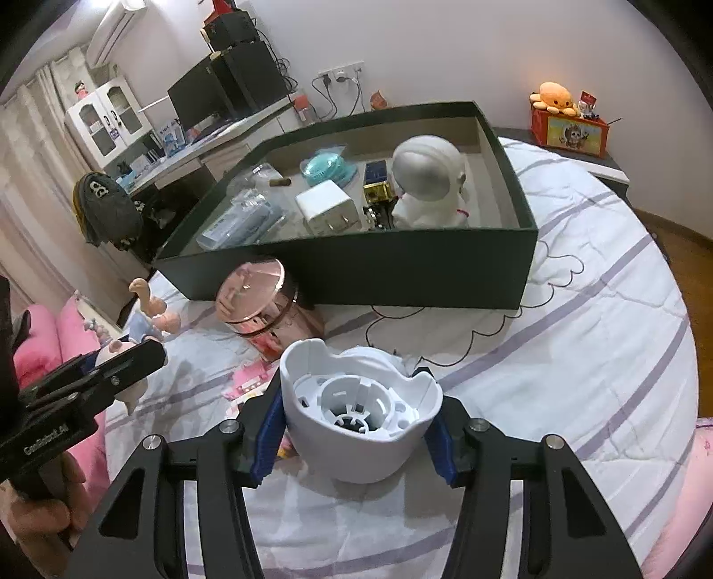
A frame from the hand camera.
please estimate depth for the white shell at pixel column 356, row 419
0.096 m
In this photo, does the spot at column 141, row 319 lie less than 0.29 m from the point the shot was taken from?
Yep
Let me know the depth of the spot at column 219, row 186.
0.263 m
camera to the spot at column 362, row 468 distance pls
0.087 m
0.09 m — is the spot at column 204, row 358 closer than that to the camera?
Nope
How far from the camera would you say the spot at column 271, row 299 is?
0.125 m
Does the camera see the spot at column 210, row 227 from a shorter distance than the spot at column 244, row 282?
Nope
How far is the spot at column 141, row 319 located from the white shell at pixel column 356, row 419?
0.144 m
